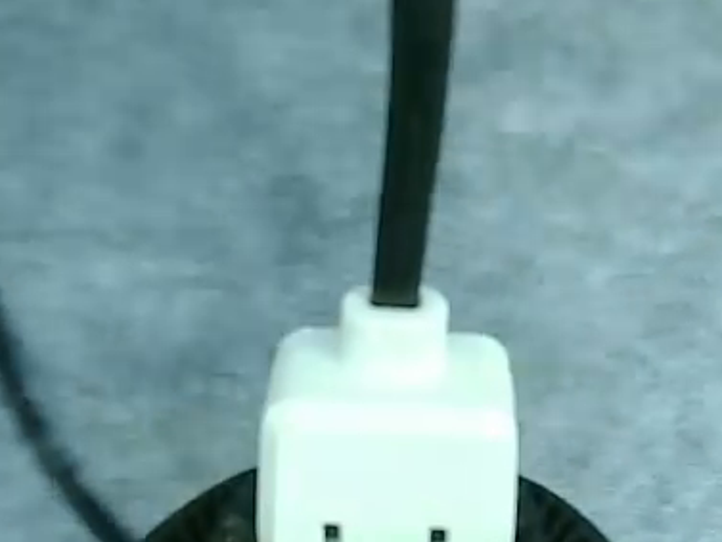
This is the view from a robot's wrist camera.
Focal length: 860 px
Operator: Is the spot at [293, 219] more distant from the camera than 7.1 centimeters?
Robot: Yep
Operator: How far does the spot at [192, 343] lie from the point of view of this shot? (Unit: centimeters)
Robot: 13.6 centimeters from the camera.
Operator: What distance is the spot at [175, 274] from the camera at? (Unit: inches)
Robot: That's 5.1 inches.
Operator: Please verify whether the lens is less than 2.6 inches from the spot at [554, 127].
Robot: Nope
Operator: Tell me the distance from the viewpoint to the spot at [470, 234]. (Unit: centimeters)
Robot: Its depth is about 12.6 centimeters.
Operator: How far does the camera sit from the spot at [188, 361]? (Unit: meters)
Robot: Its depth is about 0.138 meters.
